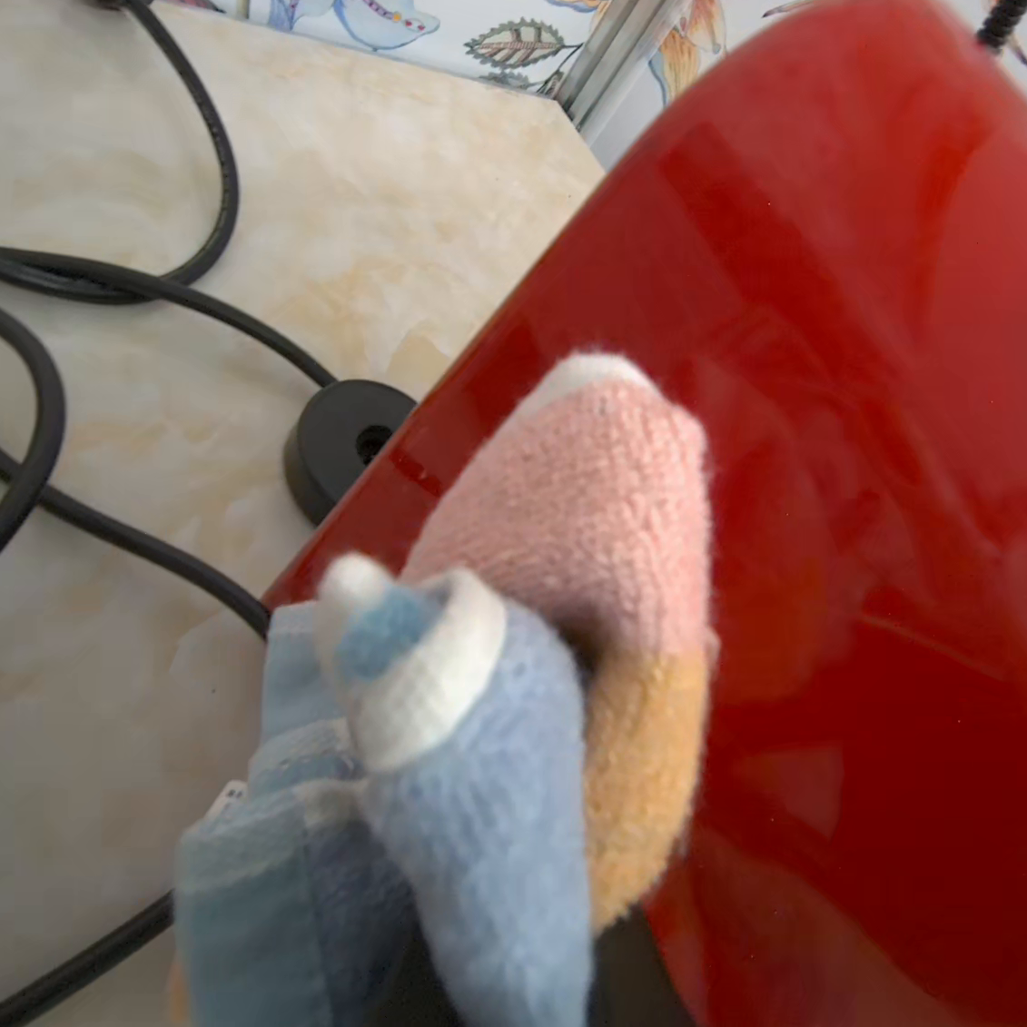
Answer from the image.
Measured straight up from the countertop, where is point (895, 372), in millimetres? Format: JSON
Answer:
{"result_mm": 169}
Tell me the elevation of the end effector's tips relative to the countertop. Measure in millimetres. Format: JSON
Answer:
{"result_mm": 103}
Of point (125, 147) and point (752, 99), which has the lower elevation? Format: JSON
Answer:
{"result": "point (125, 147)"}
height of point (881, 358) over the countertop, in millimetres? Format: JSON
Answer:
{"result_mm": 169}
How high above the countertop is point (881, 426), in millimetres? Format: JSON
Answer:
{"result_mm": 164}
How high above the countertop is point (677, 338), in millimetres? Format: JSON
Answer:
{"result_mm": 149}
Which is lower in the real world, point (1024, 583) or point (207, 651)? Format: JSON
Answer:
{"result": "point (207, 651)"}
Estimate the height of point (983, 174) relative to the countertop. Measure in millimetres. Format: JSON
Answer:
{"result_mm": 190}
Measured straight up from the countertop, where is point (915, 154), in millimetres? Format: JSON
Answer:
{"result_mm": 186}
